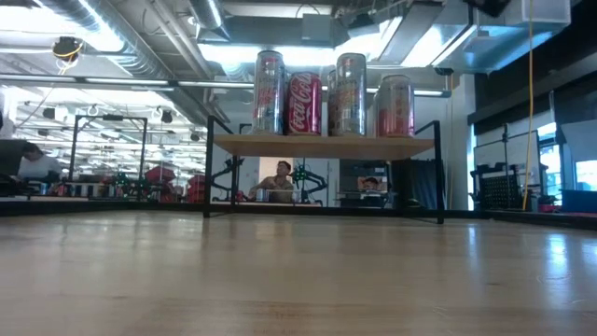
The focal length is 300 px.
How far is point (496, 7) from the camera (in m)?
0.354
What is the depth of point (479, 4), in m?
0.356
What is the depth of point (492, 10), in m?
0.353
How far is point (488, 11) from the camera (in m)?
0.356
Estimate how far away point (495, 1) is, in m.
0.356
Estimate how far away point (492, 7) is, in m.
0.354
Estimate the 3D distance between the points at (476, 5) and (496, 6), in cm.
2.2
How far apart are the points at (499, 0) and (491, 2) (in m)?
0.009
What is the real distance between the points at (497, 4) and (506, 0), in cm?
2.4
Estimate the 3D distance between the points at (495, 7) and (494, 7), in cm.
0.2
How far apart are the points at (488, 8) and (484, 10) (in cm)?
0.4
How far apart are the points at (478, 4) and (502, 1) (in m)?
0.026
